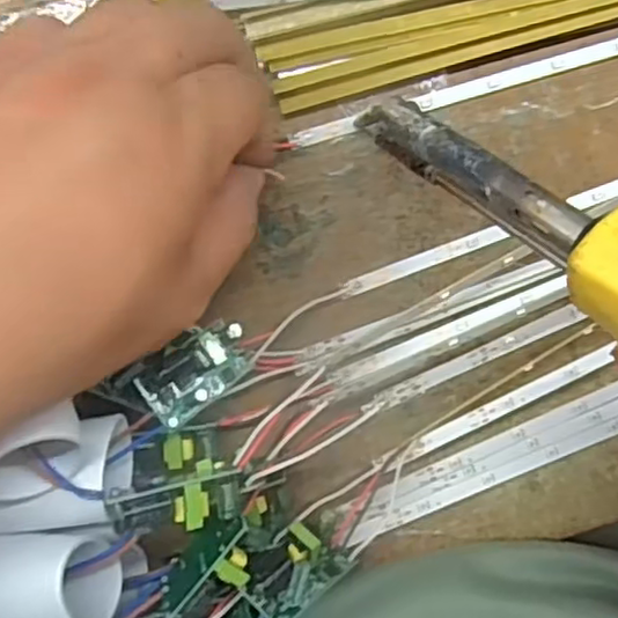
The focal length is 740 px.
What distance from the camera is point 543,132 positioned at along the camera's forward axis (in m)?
0.259

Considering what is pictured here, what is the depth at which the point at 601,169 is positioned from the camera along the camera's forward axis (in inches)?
10.21

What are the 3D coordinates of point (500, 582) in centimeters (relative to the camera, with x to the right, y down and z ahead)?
(6.9, 9.5, 27.0)

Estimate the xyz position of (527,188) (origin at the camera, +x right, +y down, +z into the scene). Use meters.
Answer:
(0.061, -0.034, 0.197)

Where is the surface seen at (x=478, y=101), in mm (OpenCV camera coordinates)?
(63, -77, 259)

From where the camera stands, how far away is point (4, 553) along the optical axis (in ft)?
0.814

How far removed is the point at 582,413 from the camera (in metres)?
0.273

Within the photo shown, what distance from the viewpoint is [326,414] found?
0.846 ft

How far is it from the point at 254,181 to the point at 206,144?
0.051 metres

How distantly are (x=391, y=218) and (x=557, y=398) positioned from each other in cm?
8.9

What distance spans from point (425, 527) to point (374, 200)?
12.2 centimetres

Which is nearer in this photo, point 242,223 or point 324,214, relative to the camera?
point 242,223

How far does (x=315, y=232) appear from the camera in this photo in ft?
0.888

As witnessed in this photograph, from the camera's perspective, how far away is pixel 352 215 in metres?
0.270

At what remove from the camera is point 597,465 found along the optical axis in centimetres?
27.8

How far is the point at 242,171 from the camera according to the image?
236mm

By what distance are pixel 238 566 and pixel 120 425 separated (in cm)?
5.7

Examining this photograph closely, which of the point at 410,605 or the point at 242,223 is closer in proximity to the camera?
the point at 242,223

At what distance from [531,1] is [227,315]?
0.518 feet

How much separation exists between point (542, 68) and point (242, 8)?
0.110m
